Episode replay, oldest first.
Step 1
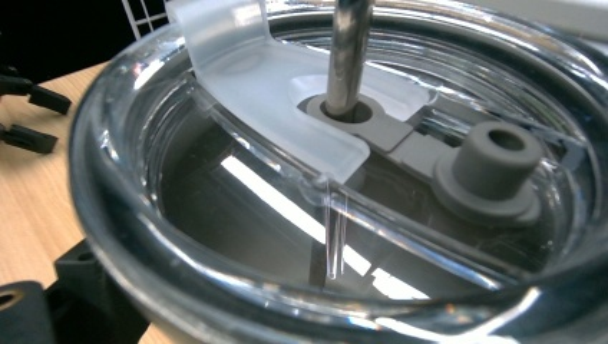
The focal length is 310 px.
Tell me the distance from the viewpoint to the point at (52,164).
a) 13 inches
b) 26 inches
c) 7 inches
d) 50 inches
a
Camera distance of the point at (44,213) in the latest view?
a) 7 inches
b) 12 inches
b
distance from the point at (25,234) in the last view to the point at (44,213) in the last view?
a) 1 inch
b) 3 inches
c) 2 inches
a
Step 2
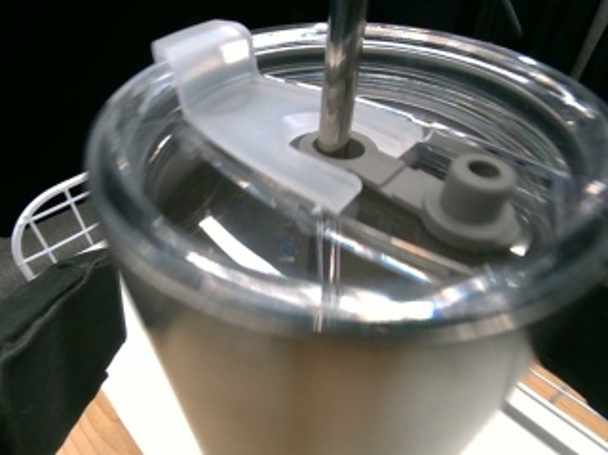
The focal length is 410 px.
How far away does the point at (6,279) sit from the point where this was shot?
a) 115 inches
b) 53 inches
b
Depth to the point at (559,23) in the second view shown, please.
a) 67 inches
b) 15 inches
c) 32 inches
a
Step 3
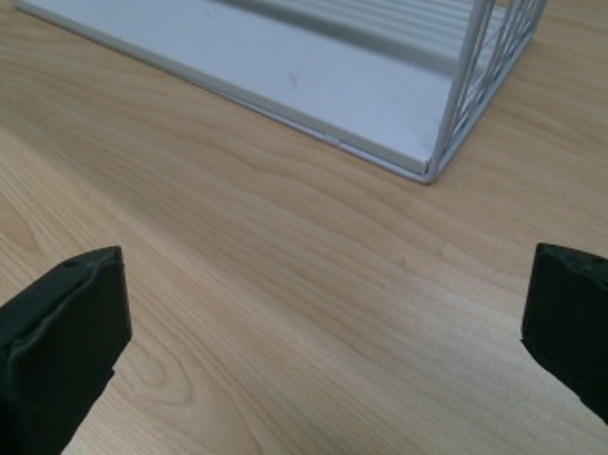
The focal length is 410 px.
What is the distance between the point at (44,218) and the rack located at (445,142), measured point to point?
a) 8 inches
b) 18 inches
a
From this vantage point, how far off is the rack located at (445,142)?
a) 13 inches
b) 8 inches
b
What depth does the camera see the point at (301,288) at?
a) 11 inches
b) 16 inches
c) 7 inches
c
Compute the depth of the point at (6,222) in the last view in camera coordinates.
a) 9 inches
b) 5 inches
a
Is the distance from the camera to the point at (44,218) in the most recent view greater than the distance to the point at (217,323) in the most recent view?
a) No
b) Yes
b
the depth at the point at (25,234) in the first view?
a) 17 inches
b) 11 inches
b
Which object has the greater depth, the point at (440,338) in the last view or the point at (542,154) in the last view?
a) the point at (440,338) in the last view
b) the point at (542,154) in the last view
b
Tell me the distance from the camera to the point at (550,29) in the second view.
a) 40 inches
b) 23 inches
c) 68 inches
c
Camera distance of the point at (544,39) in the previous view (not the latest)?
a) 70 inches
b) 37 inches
a
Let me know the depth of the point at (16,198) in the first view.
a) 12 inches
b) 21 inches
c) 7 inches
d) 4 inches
a
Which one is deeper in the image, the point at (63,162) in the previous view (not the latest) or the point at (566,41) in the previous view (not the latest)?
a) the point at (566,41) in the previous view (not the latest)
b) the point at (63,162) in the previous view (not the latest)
a
